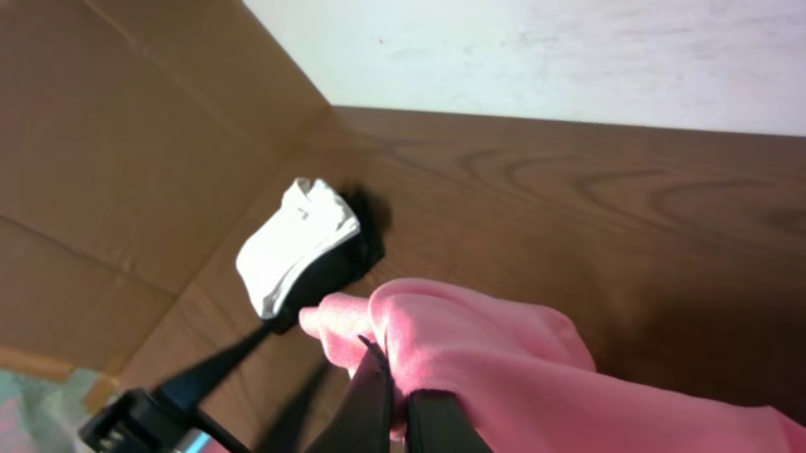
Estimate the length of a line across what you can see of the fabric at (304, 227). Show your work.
True span ≈ 21.9 cm
Edge pixels: (245, 285), (337, 196)
Span in pixels = √((337 - 245)² + (285 - 196)²) = 128 px
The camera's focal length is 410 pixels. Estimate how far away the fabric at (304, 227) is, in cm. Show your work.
Depth = focal length · true span / span in pixels = 410 · 21.9 / 128 = 70.1 cm
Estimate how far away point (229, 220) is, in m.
0.97
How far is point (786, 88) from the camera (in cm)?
39.3
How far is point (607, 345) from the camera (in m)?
0.41
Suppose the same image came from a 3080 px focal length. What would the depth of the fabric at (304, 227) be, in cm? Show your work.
Depth = focal length · true span / span in pixels = 3080 · 21.9 / 128 = 527.0 cm
